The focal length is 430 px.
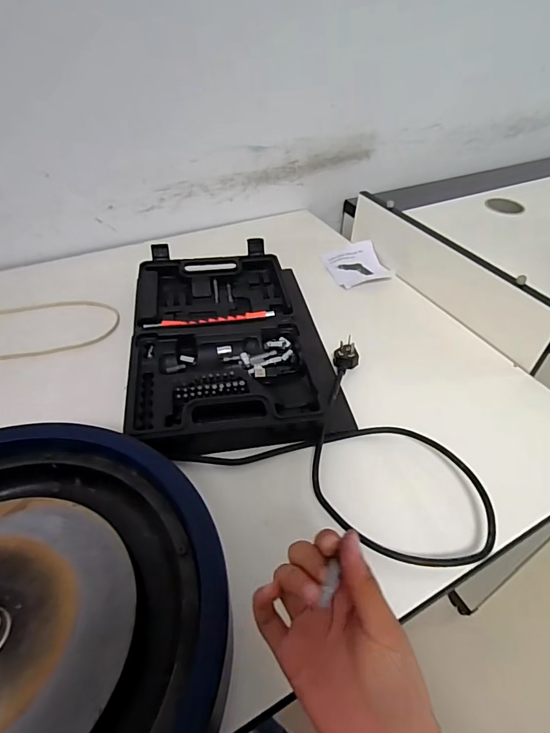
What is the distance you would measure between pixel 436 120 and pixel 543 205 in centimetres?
27.9

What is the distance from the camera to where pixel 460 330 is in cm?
60.2

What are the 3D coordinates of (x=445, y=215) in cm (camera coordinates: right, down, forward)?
(33.8, -29.9, 84.4)

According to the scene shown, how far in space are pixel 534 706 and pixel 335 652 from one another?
102.5cm

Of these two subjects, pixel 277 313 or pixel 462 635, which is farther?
pixel 462 635

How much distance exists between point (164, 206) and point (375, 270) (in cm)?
36.9

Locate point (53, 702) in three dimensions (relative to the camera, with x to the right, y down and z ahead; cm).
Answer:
(-12.3, 18.7, 23.7)

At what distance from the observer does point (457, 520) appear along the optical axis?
400 millimetres

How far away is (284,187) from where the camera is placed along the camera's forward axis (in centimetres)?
80.7

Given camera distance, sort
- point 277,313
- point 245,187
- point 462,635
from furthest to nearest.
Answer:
1. point 462,635
2. point 245,187
3. point 277,313

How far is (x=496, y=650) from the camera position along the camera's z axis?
3.172 feet

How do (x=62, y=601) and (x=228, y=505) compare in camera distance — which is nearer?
(x=62, y=601)

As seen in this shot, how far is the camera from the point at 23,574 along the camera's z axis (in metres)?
0.284

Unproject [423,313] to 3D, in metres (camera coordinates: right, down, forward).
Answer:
(0.219, -0.078, 0.630)

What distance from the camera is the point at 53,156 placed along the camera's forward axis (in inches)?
24.17

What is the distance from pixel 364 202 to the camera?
71.2 cm

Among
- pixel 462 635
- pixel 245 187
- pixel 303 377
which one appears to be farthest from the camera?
pixel 462 635

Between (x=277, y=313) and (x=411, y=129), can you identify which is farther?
(x=411, y=129)

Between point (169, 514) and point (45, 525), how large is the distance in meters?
0.089

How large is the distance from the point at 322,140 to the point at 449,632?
108.6cm

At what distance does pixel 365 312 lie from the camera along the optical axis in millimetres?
634

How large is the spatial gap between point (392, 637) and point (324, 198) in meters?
0.793

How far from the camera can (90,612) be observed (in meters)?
0.273
